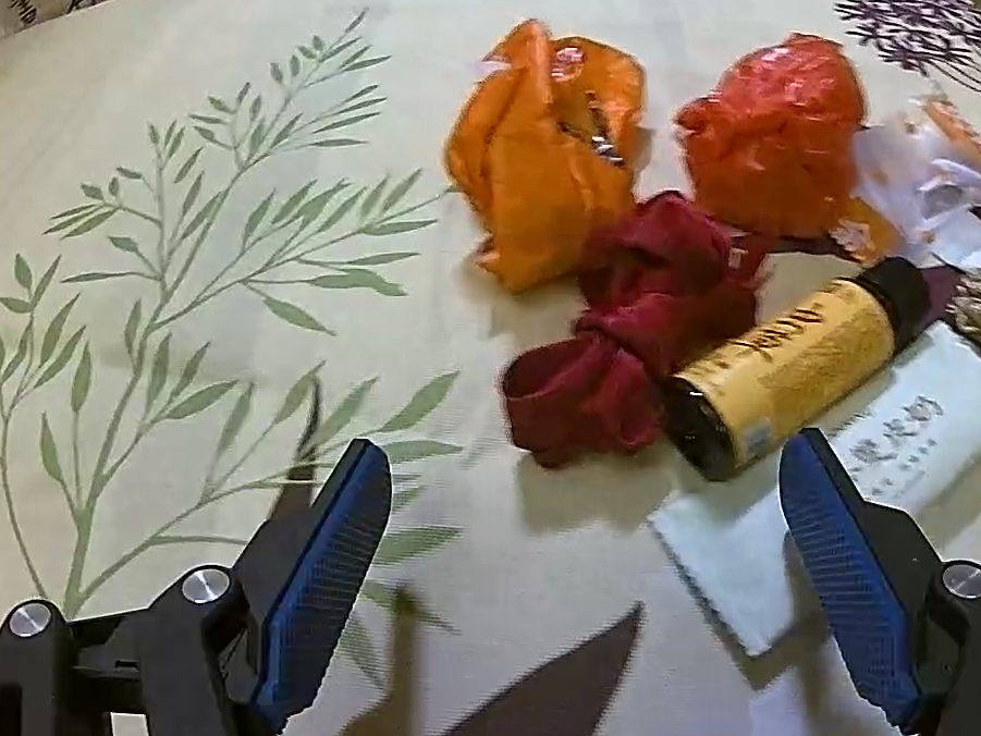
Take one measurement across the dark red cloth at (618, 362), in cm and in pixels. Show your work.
Actual size: about 6.5 cm
Opposite edges: (549, 467), (713, 220)
Apparent size = sqrt((713 - 549)^2 + (467 - 220)^2) = 296 px
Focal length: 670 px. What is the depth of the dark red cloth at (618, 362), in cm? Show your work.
Depth = focal length * actual size / apparent size = 670 * 6.5 / 296 = 14.7 cm
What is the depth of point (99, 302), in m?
0.171
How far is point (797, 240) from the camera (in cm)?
18.4
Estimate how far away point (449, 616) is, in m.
0.118
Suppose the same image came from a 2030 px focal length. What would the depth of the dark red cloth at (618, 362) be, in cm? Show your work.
Depth = focal length * actual size / apparent size = 2030 * 6.5 / 296 = 44.6 cm
